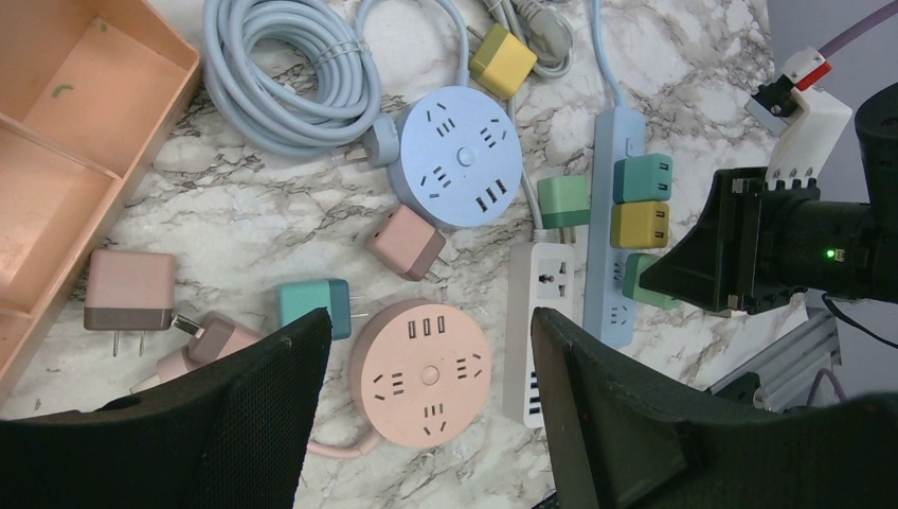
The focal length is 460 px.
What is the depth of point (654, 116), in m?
0.500
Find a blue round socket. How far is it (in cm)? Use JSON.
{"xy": [455, 158], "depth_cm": 34.9}
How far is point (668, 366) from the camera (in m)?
0.519
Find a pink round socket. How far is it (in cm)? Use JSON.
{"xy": [418, 371], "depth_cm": 33.7}
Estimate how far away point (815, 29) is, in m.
0.600
